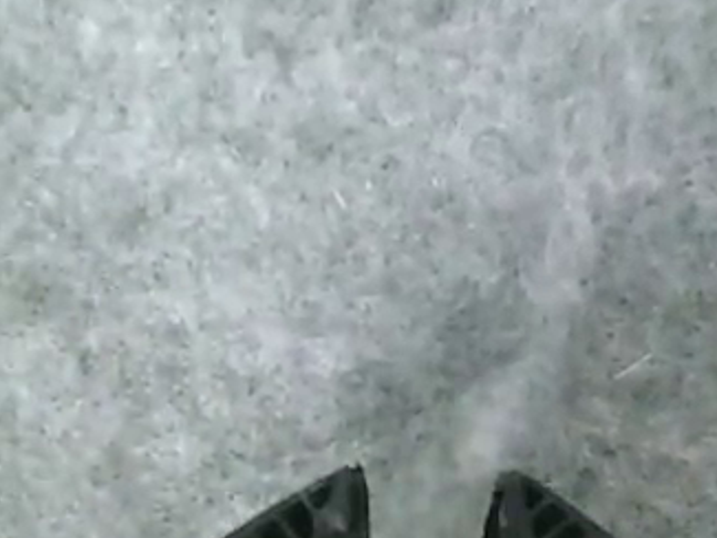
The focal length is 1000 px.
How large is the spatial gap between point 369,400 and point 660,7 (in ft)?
0.217

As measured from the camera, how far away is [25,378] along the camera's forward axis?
0.144 m

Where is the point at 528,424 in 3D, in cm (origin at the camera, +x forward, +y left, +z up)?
(13.5, -2.3, -2.1)

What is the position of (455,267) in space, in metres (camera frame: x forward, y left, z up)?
(0.138, -0.013, 0.000)

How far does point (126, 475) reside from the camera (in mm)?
142

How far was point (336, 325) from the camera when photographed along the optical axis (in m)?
0.140

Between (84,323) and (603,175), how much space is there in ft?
0.247

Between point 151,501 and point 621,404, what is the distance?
0.067 metres

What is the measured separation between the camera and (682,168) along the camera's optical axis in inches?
5.28

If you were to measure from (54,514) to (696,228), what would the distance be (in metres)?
0.097

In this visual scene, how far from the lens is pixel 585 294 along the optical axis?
13.5 cm

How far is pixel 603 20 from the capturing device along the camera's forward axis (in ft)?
0.449

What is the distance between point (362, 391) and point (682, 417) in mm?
44

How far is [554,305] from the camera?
135 mm

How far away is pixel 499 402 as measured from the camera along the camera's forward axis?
135 mm

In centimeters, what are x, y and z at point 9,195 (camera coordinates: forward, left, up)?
(14.6, 4.9, 1.0)

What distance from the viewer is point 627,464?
133 mm
